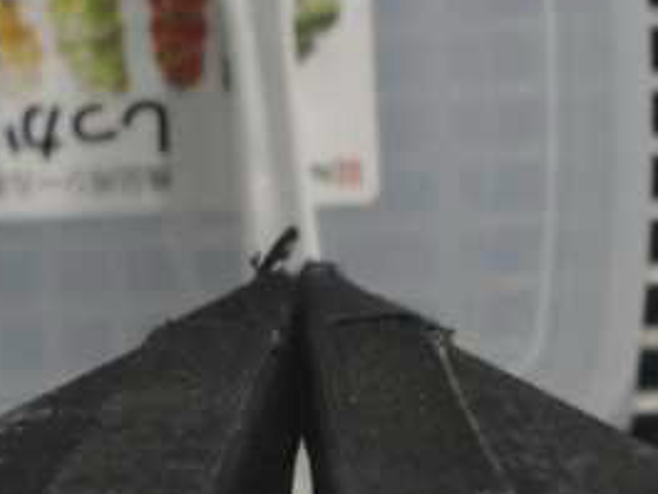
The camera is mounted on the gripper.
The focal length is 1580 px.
[request] Find the distance between the spot at column 26, row 291 and the camera. In mm, please.
[reply] 267
[request] Checking: how far is the spot at column 127, row 264 from my camera right now? In mm, please.
[reply] 268
[request] What distance is the spot at column 157, row 187 from the camera at? In mm, please.
[reply] 269
[request] Tell me the distance from the viewpoint to the spot at column 438, row 249. In mm, please.
[reply] 272
[request] Estimate depth: the spot at column 490, row 100. In mm, please.
[reply] 273
